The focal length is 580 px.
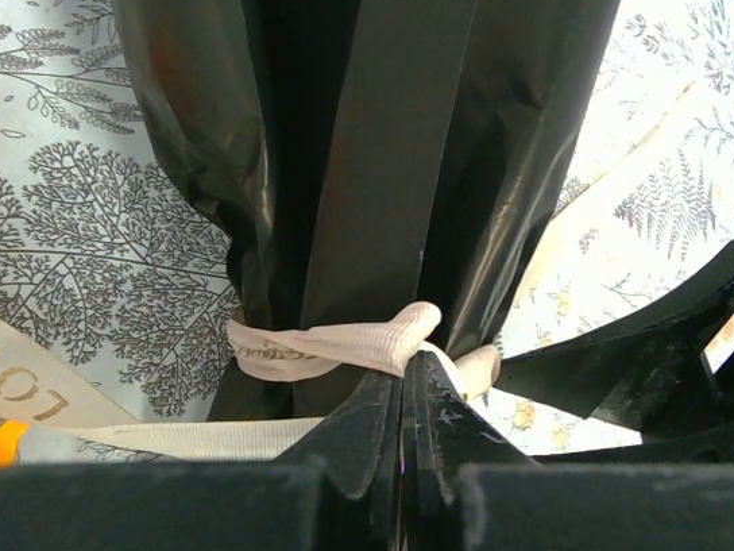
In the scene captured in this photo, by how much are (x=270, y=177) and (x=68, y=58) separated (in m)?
0.096

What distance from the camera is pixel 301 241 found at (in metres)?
0.188

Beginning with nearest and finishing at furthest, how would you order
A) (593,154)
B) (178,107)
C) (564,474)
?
(564,474)
(178,107)
(593,154)

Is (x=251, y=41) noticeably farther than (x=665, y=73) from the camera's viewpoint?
No

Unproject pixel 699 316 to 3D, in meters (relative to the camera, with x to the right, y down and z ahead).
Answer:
(0.134, 0.017, 0.222)

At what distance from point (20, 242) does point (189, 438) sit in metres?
0.093

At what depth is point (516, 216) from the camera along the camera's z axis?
206 millimetres

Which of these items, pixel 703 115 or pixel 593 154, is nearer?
pixel 593 154

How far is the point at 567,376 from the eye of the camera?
24.9 cm

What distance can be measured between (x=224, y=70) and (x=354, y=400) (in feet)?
0.387

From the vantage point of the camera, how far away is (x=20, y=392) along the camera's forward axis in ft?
0.592

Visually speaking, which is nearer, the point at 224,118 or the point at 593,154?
the point at 224,118

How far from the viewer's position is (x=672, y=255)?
0.441m

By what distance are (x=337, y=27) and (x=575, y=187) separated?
0.824ft

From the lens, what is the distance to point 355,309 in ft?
0.546

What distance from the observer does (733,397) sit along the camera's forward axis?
0.208 metres

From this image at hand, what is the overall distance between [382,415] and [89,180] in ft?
0.561

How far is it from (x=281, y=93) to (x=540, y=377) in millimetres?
161

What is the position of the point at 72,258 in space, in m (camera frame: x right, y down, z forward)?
(-0.104, -0.006, 0.216)

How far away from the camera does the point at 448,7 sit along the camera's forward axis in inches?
5.97

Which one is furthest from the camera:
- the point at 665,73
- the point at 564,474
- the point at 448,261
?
the point at 665,73

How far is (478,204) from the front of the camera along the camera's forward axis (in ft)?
0.674

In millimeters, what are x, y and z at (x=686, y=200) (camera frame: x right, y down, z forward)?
(263, -62, 456)
